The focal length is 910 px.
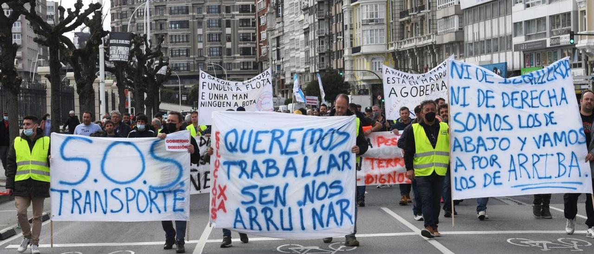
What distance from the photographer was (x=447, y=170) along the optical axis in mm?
11820

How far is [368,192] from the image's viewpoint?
18.2m

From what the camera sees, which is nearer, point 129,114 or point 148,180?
point 148,180

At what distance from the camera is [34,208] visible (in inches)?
429

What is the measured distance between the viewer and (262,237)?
11523 millimetres

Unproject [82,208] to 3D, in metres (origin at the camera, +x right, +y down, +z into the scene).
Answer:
(-2.53, 0.96, 10.74)

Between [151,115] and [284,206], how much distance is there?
43147 mm

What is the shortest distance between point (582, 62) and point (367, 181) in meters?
41.3

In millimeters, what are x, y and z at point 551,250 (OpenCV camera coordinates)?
(2789, 1350, 9977)

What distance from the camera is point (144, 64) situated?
5081 cm

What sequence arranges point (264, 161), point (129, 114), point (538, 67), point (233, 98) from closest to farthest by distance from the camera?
point (264, 161), point (129, 114), point (233, 98), point (538, 67)

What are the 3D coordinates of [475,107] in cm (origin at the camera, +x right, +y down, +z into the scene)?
(221, -24, 1129)

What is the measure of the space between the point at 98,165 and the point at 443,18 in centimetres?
6574

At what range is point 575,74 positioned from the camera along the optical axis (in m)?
54.1

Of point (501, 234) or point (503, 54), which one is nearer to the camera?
point (501, 234)

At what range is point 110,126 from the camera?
13727 millimetres

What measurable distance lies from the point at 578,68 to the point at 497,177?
149 feet

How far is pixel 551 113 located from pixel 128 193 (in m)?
5.29

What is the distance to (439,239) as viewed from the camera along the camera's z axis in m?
11.0

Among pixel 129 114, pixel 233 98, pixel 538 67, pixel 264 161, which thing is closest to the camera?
pixel 264 161

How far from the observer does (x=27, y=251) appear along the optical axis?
35.8 feet

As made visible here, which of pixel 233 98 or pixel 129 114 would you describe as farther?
pixel 233 98

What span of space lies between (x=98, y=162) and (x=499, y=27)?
56.4m
